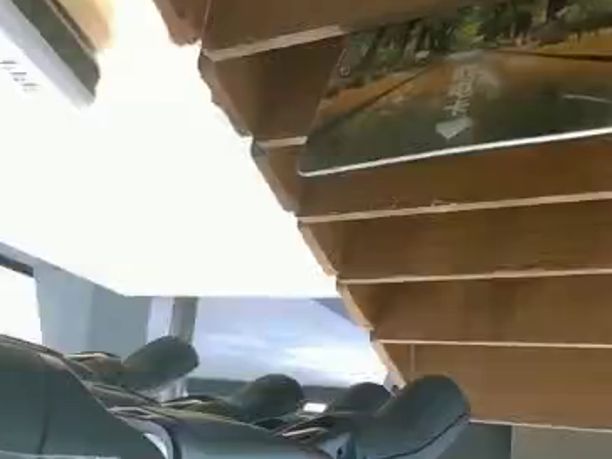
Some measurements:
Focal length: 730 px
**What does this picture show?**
It shows dark gripper fingers below a set of brown layered boards or panels, with a printed picture at the upper right and a bright white area at the left.

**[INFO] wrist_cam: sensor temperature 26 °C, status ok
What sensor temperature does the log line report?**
The log line reports a sensor temperature of 26 °C.

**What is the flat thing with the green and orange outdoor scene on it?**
It looks like a printed panel or card with a landscape picture and a pale logo.

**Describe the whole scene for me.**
Brown, overlapping layers with pale edges fill the right side, and a flat panel printed with an outdoor picture lies against them. A very bright white area takes up much of the left. Dark, rounded gripper fingers reach in along the bottom.

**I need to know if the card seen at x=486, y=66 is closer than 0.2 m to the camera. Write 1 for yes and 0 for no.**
1

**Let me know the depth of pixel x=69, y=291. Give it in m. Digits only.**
1.568

